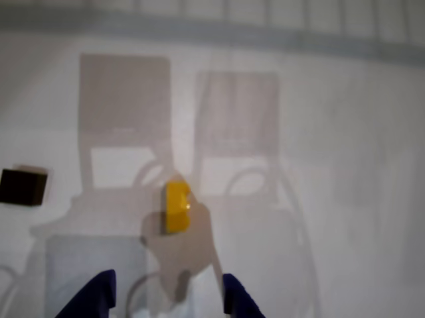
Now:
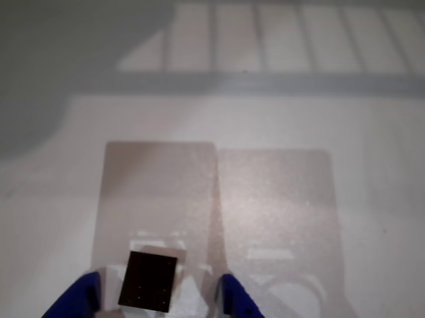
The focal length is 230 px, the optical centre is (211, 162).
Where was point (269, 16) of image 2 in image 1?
out of view
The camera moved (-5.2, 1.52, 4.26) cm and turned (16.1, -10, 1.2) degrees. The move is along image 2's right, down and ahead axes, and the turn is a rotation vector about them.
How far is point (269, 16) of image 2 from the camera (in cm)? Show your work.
In image 1: out of view, so can't triangulate
Depth by eye ~ 16.8 cm
